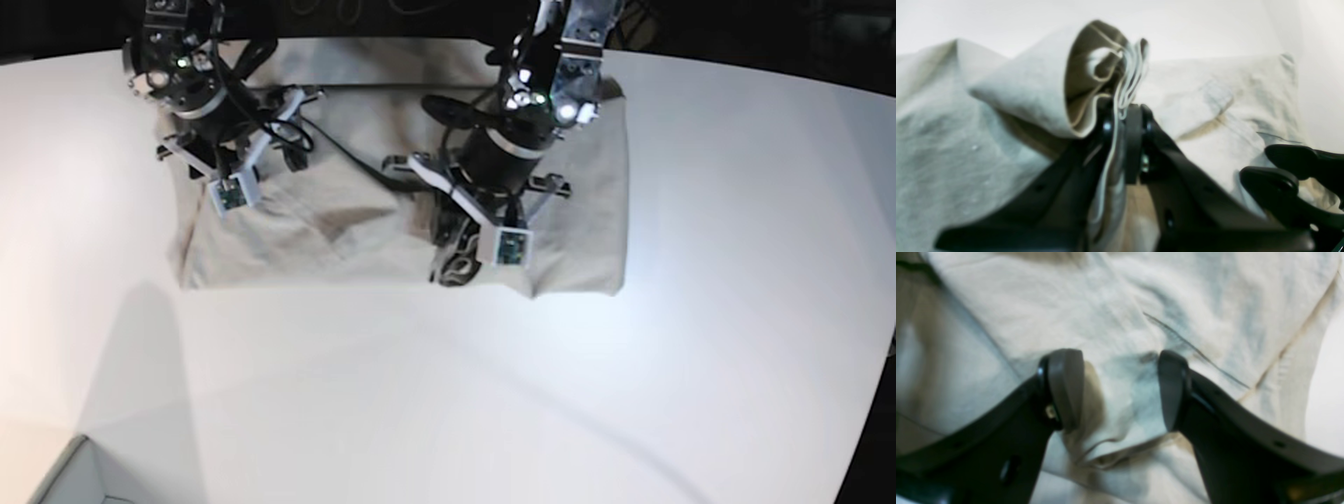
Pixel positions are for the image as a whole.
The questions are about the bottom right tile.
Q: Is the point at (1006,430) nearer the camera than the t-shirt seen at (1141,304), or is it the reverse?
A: The closer one is the point at (1006,430).
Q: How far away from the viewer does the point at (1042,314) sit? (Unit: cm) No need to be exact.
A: Close to 11 centimeters.
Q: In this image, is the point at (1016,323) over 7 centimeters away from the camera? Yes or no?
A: yes
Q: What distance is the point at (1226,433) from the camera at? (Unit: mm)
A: About 64 millimeters.
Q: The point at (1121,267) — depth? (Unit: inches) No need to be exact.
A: That's 4 inches.
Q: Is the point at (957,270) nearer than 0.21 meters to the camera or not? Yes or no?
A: yes
